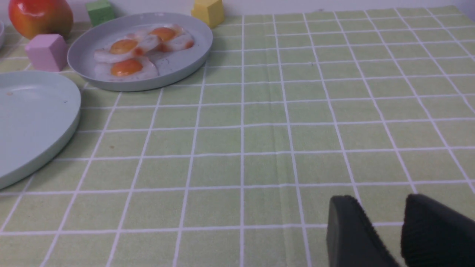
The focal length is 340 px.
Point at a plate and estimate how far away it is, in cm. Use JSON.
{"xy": [180, 62], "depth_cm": 43.9}
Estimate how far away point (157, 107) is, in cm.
37.6
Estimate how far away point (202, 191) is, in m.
0.29
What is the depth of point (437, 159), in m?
0.30
